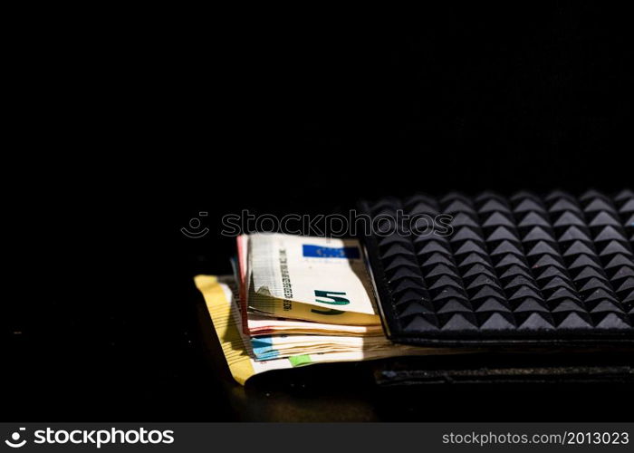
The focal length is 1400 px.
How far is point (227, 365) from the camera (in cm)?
34.6
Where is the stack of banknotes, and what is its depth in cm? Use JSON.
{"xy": [298, 304], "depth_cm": 34.7}
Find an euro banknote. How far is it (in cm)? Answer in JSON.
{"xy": [243, 343], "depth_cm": 35.1}
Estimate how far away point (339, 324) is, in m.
0.348
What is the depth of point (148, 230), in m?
0.408
